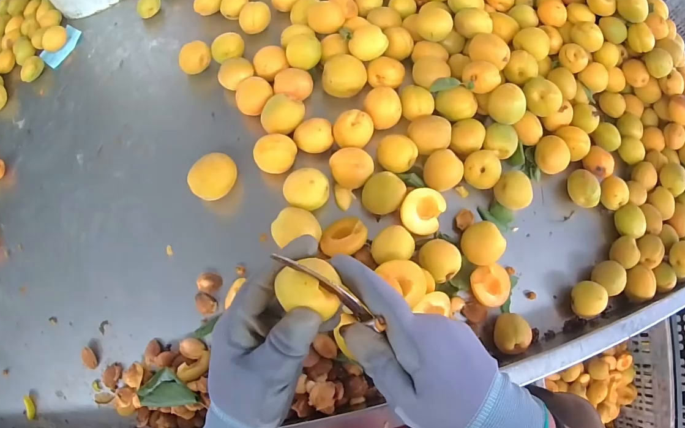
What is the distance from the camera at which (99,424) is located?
0.320 metres

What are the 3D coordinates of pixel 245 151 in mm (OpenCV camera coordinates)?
(-112, -74, 424)

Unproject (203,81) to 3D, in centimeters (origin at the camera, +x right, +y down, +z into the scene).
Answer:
(-18.3, -17.6, 44.8)

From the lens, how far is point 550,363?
1.025ft

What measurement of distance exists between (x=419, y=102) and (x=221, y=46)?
9.99 inches

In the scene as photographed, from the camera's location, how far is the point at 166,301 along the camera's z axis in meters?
0.370

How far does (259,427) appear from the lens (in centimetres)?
21.8

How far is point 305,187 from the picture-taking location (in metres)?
0.370

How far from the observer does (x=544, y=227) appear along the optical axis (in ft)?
1.342

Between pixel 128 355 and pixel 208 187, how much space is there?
0.204 metres

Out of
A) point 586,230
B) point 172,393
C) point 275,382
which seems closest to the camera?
point 275,382

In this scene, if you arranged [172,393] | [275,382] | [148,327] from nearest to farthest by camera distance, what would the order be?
[275,382], [172,393], [148,327]

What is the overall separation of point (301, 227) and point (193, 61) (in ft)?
0.860

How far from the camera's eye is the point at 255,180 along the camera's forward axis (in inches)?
16.52

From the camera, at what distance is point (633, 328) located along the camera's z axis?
326mm

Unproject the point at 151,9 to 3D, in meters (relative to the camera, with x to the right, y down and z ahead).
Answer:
(-0.294, -0.313, 0.455)

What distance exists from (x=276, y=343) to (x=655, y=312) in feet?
1.453

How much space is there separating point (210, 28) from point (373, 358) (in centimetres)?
48.5

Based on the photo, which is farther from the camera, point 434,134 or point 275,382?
point 434,134

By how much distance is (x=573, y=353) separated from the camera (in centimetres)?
31.5

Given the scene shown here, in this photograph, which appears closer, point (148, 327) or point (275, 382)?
point (275, 382)

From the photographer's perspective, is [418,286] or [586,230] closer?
[418,286]

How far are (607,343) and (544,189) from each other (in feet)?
0.675
